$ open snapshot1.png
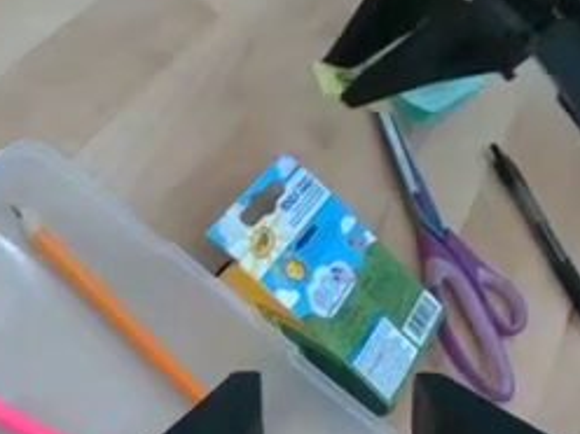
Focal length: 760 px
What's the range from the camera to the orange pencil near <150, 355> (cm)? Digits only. 31.2
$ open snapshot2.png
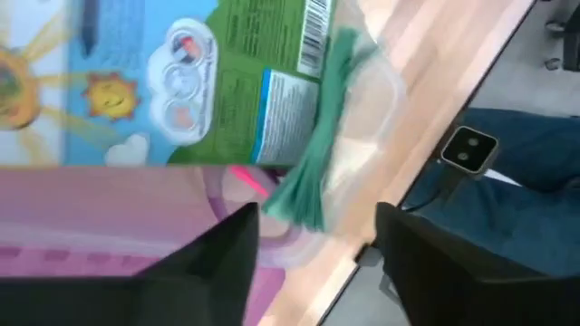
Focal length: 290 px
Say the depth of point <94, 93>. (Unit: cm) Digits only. 7.4
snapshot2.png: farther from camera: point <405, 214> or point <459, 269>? point <405, 214>
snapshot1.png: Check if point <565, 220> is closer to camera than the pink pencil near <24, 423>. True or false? False.
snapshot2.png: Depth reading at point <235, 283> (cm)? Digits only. 7.8
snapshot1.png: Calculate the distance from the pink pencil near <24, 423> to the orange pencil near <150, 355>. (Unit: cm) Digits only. 6.0
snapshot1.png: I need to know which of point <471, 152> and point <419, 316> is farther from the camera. point <471, 152>
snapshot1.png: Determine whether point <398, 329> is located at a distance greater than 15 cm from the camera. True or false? True.
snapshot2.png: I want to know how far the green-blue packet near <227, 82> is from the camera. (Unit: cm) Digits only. 9.1
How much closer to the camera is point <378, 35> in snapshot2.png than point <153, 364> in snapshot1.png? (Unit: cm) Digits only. 11.8
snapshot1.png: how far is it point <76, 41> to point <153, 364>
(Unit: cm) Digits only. 16.3
